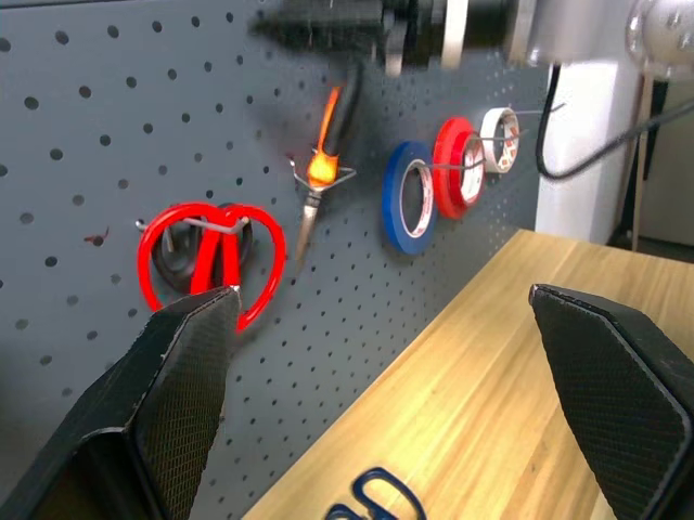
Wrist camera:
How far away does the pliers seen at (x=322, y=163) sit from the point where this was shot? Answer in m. roughly 0.303 m
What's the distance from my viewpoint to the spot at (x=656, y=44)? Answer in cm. roughly 21.7 cm
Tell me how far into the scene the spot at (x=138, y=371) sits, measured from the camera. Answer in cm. roughly 6.5 cm
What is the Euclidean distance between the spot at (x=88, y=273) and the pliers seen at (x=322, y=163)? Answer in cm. roughly 16.3 cm
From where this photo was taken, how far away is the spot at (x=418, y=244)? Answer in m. roughly 0.447 m
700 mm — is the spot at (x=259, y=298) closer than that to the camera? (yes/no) yes
